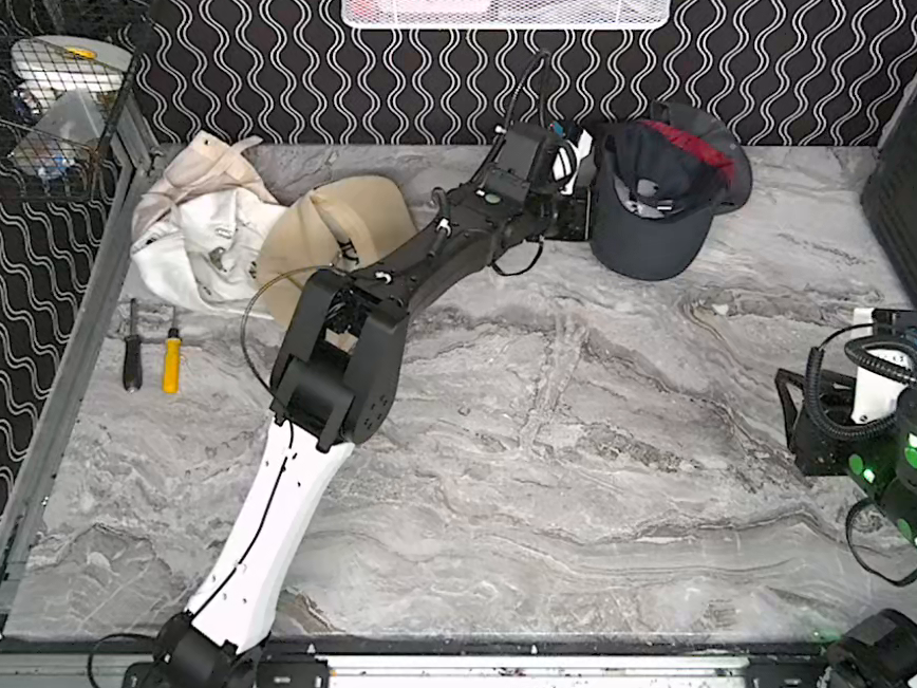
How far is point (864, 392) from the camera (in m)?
0.633
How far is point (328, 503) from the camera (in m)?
0.887
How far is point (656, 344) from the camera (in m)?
1.022
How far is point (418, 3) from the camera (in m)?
0.919
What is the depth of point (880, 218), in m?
1.089
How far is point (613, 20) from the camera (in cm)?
93.0
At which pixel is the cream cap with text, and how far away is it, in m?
(207, 164), 1.152 m
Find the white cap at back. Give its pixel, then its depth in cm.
(207, 250), 104.7 cm
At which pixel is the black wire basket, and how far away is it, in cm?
(34, 95), 84.3 cm
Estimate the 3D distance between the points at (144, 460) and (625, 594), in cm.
56.3
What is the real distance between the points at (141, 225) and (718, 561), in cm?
82.8
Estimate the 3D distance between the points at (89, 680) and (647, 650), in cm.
54.4
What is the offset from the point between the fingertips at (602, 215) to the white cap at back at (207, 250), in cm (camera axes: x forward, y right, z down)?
1.8, -52.2, 4.7
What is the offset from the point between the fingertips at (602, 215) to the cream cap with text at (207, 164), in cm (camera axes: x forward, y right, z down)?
12.3, -55.8, -7.7
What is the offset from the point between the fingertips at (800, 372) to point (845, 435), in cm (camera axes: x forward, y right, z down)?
-10.2, -0.6, 3.1
